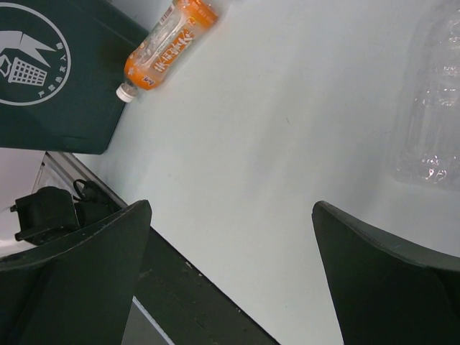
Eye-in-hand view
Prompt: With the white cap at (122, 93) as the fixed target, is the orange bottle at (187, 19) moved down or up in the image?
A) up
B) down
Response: B

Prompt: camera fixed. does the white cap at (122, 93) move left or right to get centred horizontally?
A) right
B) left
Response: A

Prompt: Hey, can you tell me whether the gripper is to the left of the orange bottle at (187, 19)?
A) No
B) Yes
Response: A

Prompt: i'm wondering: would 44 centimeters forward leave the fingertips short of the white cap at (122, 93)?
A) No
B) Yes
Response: A

